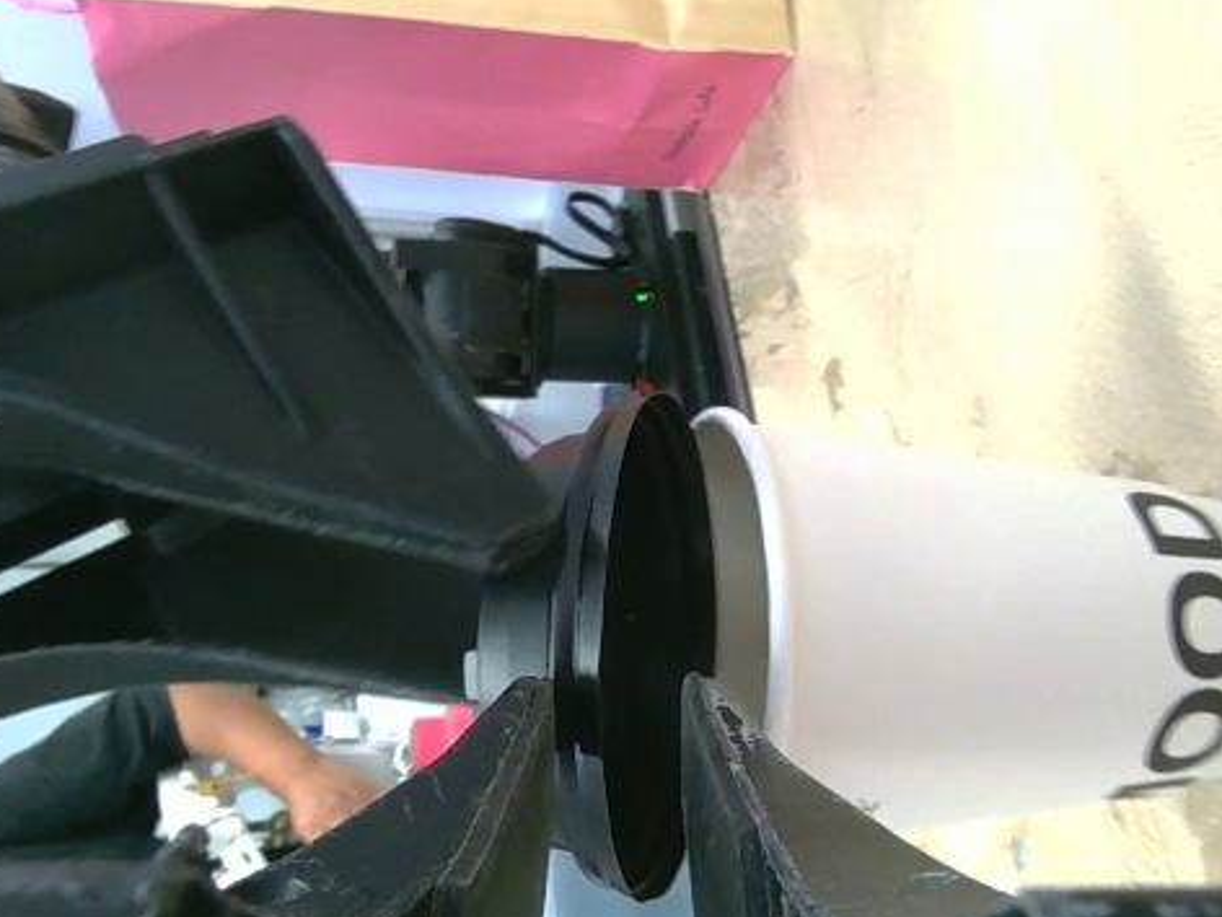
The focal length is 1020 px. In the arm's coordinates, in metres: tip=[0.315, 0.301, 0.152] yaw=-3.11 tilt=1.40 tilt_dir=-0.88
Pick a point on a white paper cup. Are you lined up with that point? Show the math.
White paper cup: at (969, 638)
Going straight down, the gripper lands at: (876, 689)
Error right in the picture ≈ -0.001 m
Error up in the picture ≈ 0.008 m
Picture right, in the arm's axes = (cos(yaw), sin(yaw)) = (cos(-3.11), sin(-3.11)) = (-1.000, -0.032)
Picture up, in the arm's axes = (-sin(yaw), cos(yaw)) = (0.032, -1.000)
Move = error right × picture right + error up × picture up = -0.001 × (-1.000, -0.032) + 0.008 × (0.032, -1.000) = (0.001, -0.008) m
Goal = tip + move = (0.315, 0.301) + (0.001, -0.008) = (0.316, 0.293) m
Distance to move = √(0.001² + (-0.008)²) = 0.008 m
Lined up (within 0.02 m)? 0.008 < 0.02, so yes
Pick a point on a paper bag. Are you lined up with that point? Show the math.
Paper bag: at (599, 60)
Going straight down, the gripper lands at: (876, 689)
Error right in the picture ≈ -0.240 m
Error up in the picture ≈ 0.225 m
Picture right, in the arm's axes = (cos(yaw), sin(yaw)) = (cos(-3.11), sin(-3.11)) = (-1.000, -0.032)
Picture up, in the arm's axes = (-sin(yaw), cos(yaw)) = (0.032, -1.000)
Move = error right × picture right + error up × picture up = -0.240 × (-1.000, -0.032) + 0.225 × (0.032, -1.000) = (0.247, -0.217) m
Goal = tip + move = (0.315, 0.301) + (0.247, -0.217) = (0.562, 0.084) m
Distance to move = √(0.247² + (-0.217)²) = 0.329 m
Lined up (within 0.02 m)? 0.329 ≥ 0.02, so no
